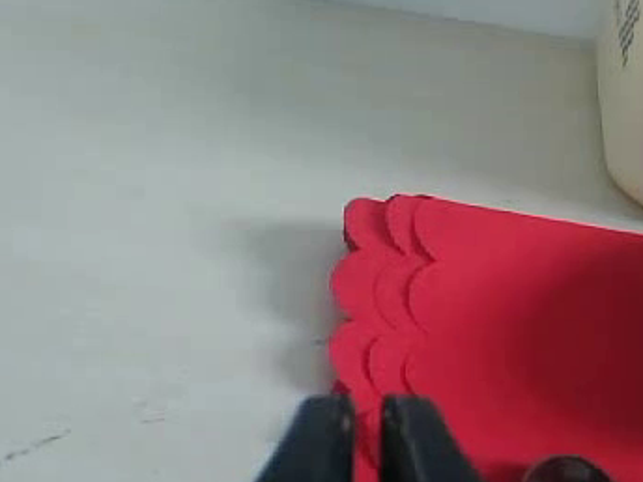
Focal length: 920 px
So how far away from us is point (427, 225) in this picture?
[A] 173 mm
[B] 111 mm
[C] 418 mm
[D] 269 mm
=> C
What distance is there between point (427, 225) and point (210, 90)?
[A] 102 mm
[B] 177 mm
=> B
Which is closer to the camera if you compare point (477, 415) and point (210, 90)?
[A] point (477, 415)
[B] point (210, 90)
=> A
Under 200 mm from the camera, point (126, 271)?
[A] Yes
[B] No
=> B
Point (221, 337): less than 200 mm from camera?
[A] No
[B] Yes
=> A
Could you estimate how far point (481, 368) is from the camera?
[A] 85 mm
[B] 721 mm
[C] 353 mm
[D] 173 mm
=> C
distance from point (481, 368) to point (264, 311)?
[A] 93 mm
[B] 49 mm
[C] 26 mm
=> A
does the camera sit more than 610 mm from point (264, 311)
[A] Yes
[B] No
=> B
